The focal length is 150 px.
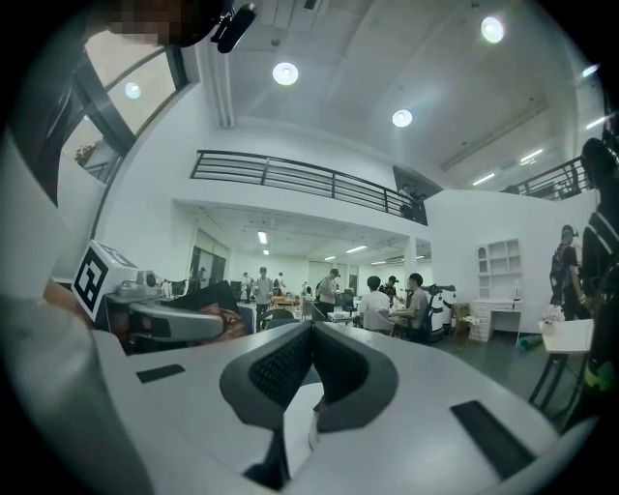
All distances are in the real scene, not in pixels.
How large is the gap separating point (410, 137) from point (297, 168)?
452.9 cm

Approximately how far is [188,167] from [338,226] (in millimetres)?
4124

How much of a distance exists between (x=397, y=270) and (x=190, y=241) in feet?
29.797

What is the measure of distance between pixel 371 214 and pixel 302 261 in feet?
14.416

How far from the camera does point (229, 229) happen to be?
474.4 cm

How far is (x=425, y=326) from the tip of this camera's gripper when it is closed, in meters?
3.098

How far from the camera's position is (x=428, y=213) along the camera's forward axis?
13.393 ft

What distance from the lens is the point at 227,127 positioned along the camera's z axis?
10.558 feet

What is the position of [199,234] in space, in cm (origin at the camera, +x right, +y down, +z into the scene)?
(-358.1, -41.6, 394.3)

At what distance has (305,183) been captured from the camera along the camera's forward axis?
10.815 ft

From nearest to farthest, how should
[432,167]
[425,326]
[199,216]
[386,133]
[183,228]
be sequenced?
[425,326] → [183,228] → [199,216] → [386,133] → [432,167]

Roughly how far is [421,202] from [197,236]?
759.0cm

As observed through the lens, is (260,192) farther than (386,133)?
No

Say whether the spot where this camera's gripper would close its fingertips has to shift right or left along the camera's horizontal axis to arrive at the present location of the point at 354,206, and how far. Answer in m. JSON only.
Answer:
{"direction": "right", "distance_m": 0.989}

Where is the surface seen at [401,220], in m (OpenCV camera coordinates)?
(2.506, -0.749, 3.690)

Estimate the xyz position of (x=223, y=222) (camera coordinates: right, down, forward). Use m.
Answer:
(-2.813, -0.784, 4.177)

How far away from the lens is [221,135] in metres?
3.143

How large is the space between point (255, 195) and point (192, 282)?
3515 millimetres

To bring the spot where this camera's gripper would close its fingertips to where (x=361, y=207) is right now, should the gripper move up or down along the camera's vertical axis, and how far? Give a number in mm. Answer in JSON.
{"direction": "up", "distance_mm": 1018}

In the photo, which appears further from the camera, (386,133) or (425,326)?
(386,133)

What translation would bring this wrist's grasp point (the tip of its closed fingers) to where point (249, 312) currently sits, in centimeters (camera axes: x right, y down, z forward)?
(-73.2, 70.7, 142.9)

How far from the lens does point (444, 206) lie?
346.9cm

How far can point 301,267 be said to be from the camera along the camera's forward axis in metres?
6.955

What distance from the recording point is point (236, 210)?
335.8cm

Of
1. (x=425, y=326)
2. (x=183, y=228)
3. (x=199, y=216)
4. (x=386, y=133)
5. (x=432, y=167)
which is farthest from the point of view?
(x=432, y=167)

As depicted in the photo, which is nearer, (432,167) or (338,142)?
(338,142)

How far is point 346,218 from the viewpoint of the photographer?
124.16 inches
